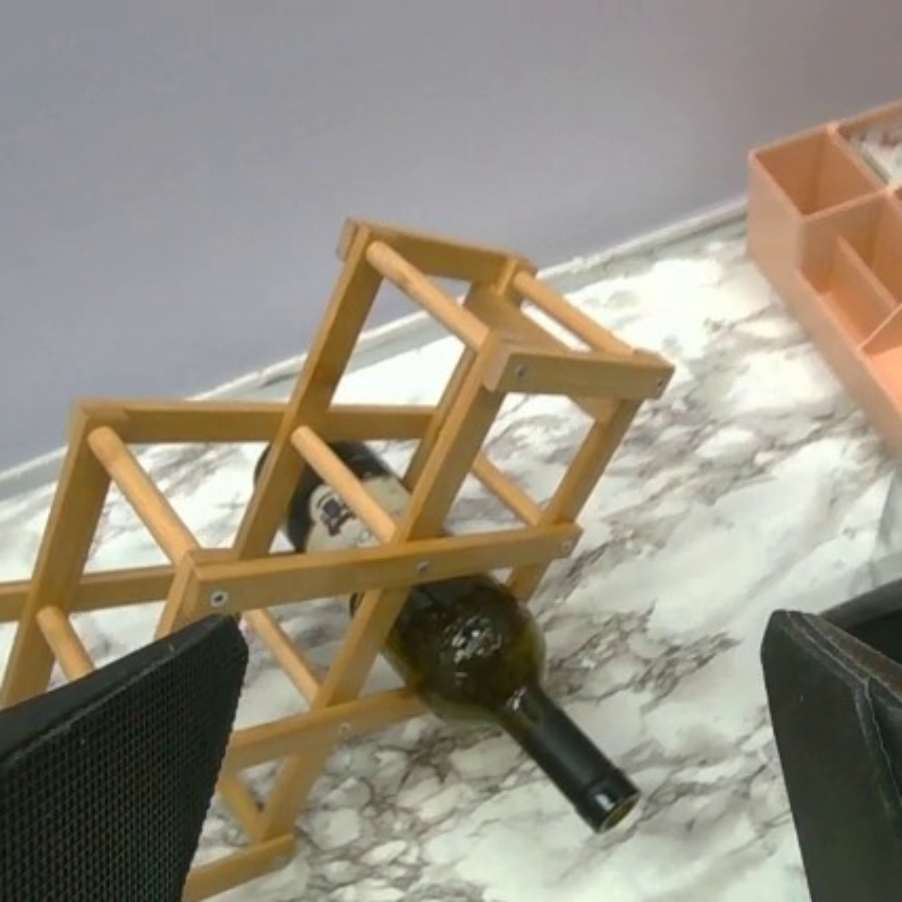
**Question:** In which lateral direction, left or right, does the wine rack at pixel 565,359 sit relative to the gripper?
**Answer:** I'd say right.

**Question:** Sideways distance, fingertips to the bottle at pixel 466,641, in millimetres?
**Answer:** About 31 millimetres left.

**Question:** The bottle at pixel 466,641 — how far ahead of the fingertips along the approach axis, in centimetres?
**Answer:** 16.5 centimetres more.

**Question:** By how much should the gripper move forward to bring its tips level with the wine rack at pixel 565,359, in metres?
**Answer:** It's 0.227 metres.

